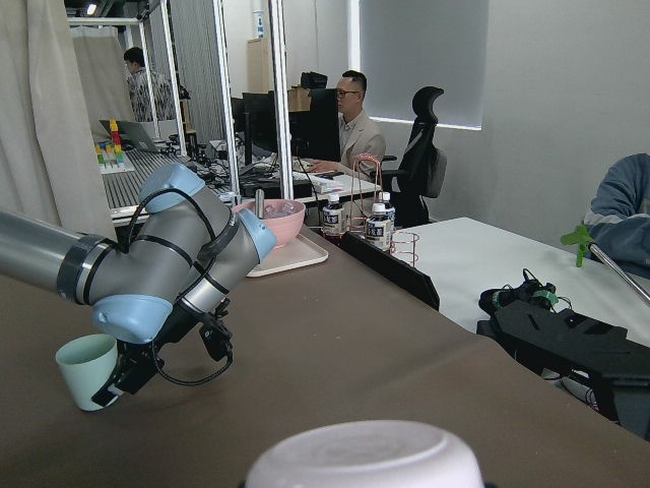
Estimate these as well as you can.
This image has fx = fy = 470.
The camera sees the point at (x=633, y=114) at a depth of 2.323 meters.
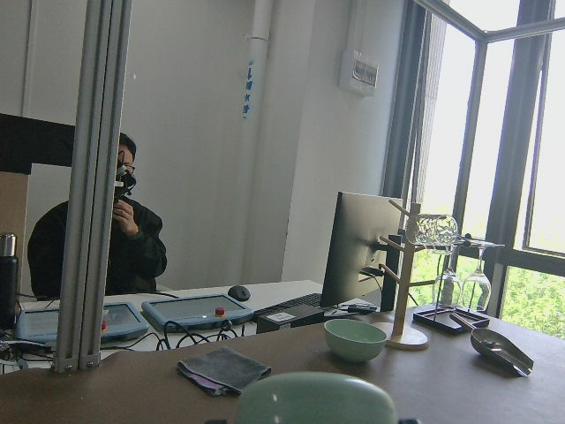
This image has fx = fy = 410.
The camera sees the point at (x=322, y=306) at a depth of 1.100 meters.
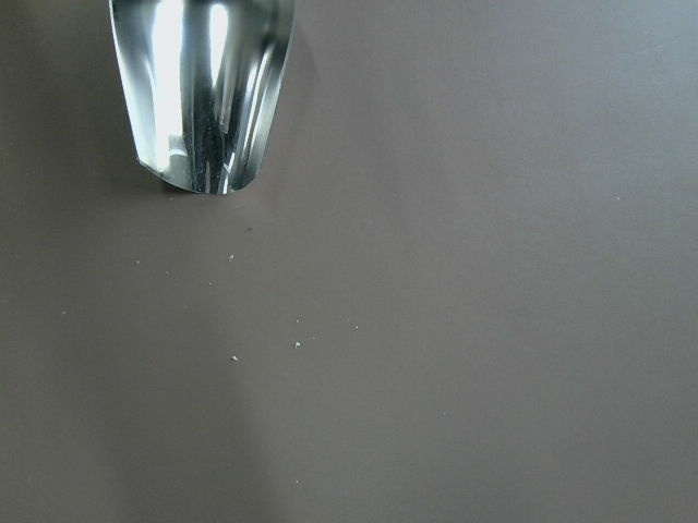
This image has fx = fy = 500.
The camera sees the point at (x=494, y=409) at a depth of 0.320 meters.
